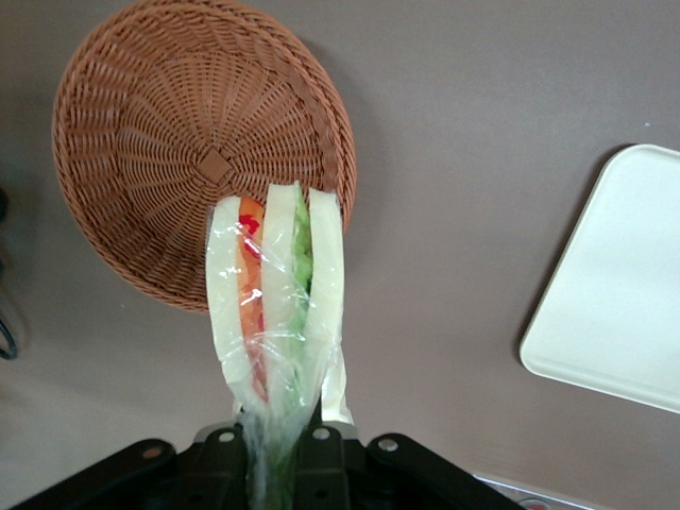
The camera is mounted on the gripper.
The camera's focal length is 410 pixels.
[request] How far off is the reddish-brown wicker basket at [160, 129] from whoever took this picture? Give it in millimetres. Roughly is fine. Don't use digits.
[reply] four hundred thirteen millimetres
[request] Let me check the distance from the spot at pixel [307, 210] to the spot at pixel [508, 281]. Give it in millimetres. Roughly is fine. Don't use digits.
[reply] three hundred forty-one millimetres
[request] Tell me the distance from the camera to the sandwich at [277, 286]. Give it in millimetres. Roughly is fine. Don't use digits.
[reply] one hundred fifty-one millimetres
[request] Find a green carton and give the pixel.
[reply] not in the image
